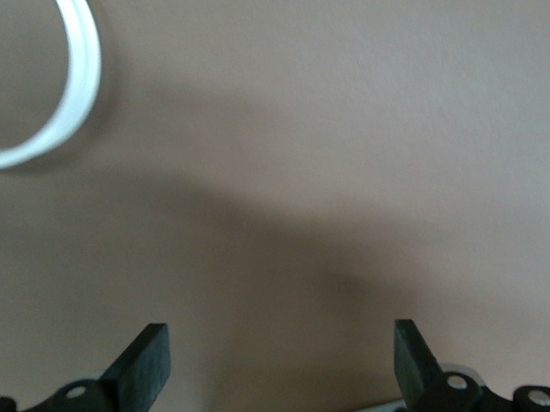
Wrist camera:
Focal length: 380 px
Q1. left or right to line up w/ the white C-shaped strip?
A1. Left, as far as I can tell.

Q2. How much farther forward along the gripper's axis is the white C-shaped strip than the fingertips? Report lengths in m.
A2. I'd say 0.091 m.

